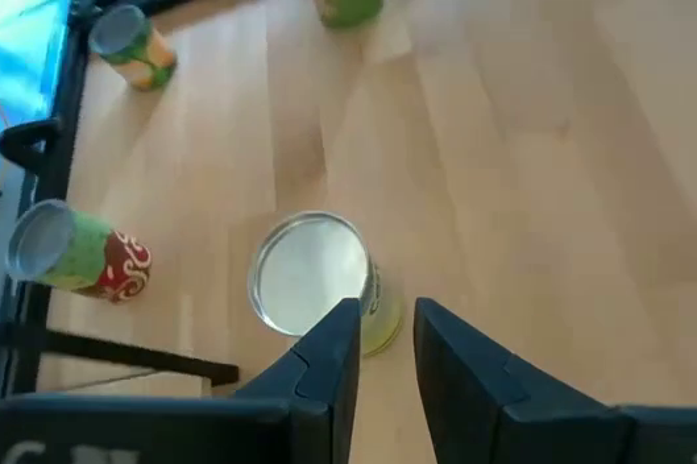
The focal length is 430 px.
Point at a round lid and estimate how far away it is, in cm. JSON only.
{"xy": [41, 237], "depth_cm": 32.2}
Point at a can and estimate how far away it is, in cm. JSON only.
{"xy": [312, 268], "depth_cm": 22.7}
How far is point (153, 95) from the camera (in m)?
0.471
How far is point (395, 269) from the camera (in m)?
0.311
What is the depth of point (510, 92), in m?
0.334
